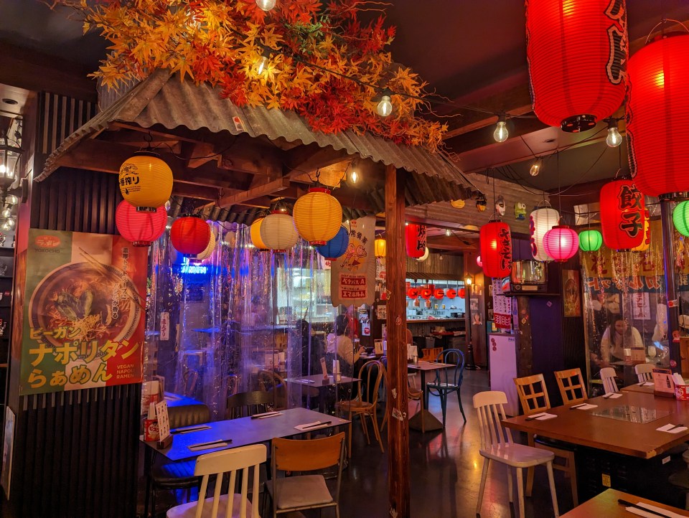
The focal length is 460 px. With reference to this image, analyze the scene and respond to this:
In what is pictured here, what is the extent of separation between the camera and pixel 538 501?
4277 mm

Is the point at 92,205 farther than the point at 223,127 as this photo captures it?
Yes

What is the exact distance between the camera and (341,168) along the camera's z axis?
4223mm

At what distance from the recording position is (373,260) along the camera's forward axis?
4516mm

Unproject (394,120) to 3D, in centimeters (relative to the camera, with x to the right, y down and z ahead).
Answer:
(41, -113, 375)

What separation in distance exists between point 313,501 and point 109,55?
3.06 meters

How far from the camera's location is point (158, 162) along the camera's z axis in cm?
271

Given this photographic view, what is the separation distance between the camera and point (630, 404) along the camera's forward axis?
4570 mm

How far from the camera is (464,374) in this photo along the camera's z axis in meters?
12.0

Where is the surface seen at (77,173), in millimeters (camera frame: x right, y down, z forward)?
(-2128, -683, 3666)

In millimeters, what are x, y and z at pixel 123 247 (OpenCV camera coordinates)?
(-1833, -92, 3812)

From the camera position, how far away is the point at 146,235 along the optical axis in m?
3.44

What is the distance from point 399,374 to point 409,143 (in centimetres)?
194

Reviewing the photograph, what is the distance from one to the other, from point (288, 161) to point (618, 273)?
6906 mm

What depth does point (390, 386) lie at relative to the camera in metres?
3.85

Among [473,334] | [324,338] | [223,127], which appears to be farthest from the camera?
[473,334]

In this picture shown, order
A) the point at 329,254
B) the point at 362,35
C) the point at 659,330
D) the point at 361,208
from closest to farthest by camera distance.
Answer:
the point at 362,35
the point at 329,254
the point at 361,208
the point at 659,330

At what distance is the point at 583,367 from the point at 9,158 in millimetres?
9304

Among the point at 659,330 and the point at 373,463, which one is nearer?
the point at 373,463

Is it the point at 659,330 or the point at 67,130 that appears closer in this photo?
the point at 67,130

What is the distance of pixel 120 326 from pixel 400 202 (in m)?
2.55

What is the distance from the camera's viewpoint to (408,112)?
384cm

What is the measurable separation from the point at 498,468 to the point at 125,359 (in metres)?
4.07
